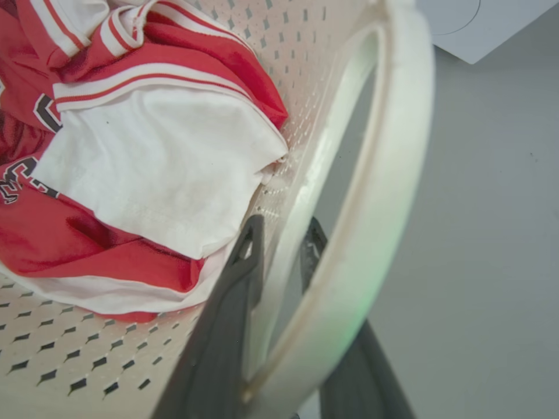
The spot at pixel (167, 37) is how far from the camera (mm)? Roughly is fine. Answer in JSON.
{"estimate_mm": 208}

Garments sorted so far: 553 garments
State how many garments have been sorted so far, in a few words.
553 garments

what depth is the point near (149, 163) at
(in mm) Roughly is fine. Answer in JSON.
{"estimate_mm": 201}

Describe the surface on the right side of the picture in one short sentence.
It is a plain, smooth grey surface.

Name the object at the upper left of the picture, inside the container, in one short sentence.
It is a red and white piece of clothing with striped trim.

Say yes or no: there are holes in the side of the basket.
Yes, there are.

